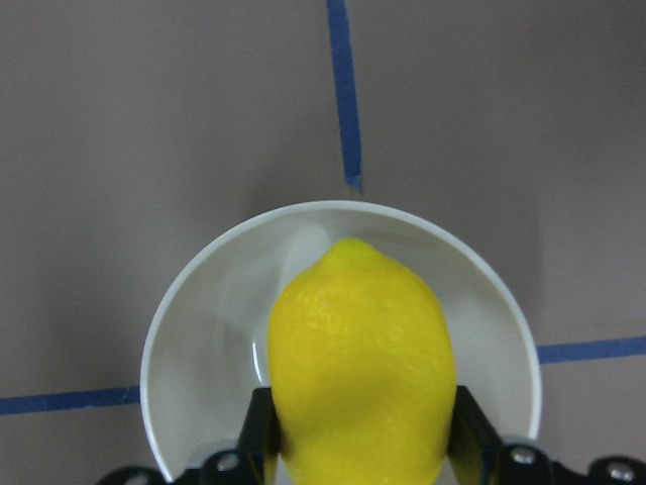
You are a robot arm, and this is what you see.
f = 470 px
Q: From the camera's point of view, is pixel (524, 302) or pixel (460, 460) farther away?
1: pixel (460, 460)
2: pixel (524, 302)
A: 2
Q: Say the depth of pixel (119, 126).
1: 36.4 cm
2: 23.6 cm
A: 2
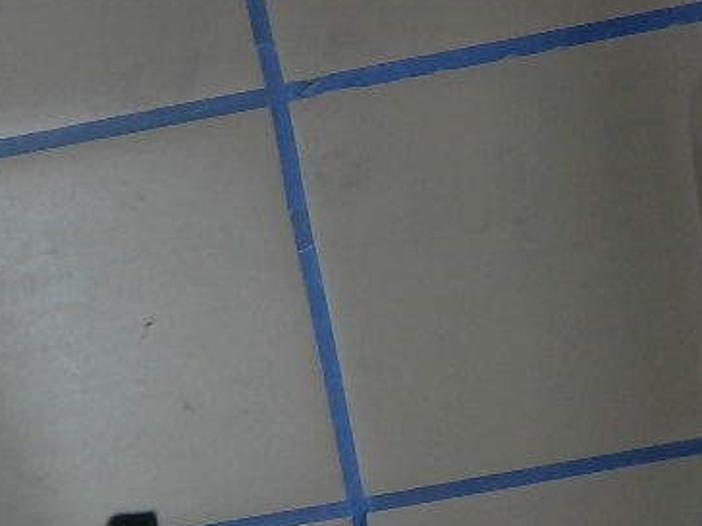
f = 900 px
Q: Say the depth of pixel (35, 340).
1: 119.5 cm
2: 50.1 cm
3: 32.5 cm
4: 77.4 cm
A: 2
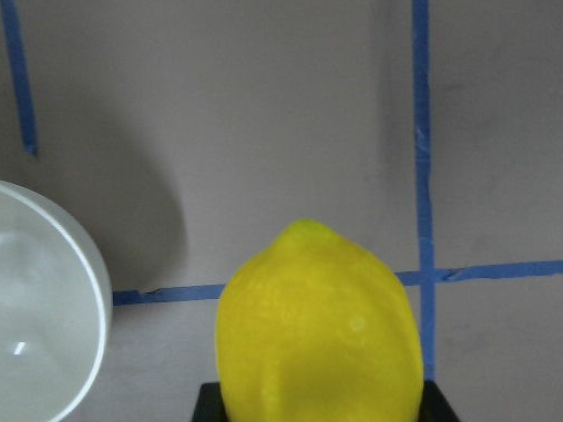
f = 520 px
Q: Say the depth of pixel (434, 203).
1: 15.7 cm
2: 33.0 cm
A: 2
